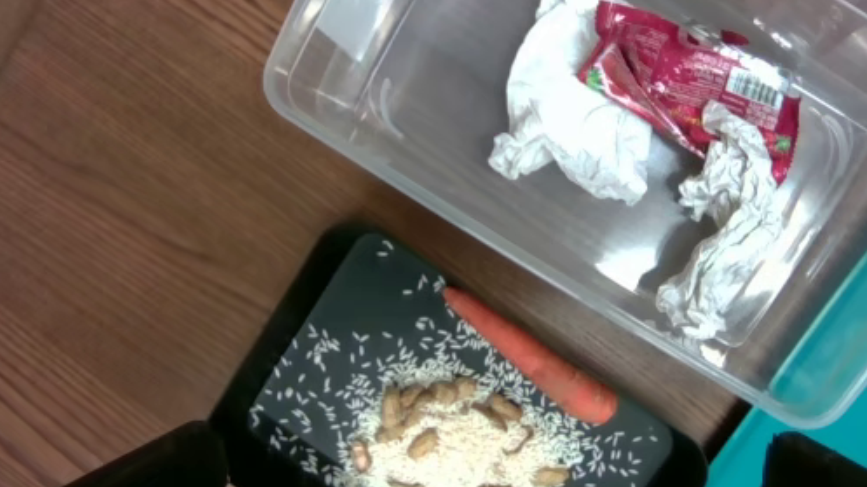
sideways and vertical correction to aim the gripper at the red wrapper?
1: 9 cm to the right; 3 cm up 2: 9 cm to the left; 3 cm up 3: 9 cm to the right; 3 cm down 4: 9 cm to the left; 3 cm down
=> 1
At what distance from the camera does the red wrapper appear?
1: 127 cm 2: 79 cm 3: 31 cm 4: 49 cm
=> 3
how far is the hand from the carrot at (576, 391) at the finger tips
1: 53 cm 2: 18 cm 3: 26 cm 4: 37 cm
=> 3
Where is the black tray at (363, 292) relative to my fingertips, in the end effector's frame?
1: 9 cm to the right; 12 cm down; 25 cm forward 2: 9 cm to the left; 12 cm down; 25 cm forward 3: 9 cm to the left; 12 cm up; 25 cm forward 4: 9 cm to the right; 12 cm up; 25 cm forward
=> 2
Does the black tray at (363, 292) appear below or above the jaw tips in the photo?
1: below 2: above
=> 2
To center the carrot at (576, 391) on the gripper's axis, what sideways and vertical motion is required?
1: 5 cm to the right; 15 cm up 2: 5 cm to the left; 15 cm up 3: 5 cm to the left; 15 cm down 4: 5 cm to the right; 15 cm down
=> 4
